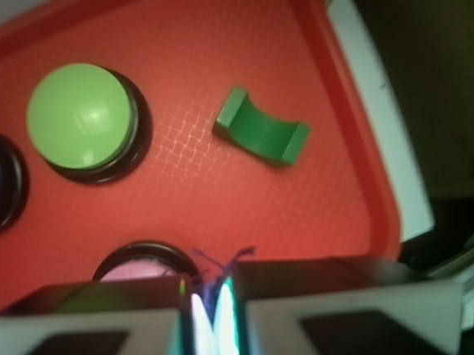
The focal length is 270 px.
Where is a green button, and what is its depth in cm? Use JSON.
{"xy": [78, 111], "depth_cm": 16.9}
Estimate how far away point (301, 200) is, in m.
0.212
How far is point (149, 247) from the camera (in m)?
0.186
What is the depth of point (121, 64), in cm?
20.3
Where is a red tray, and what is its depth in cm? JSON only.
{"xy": [199, 193], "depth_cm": 20.8}
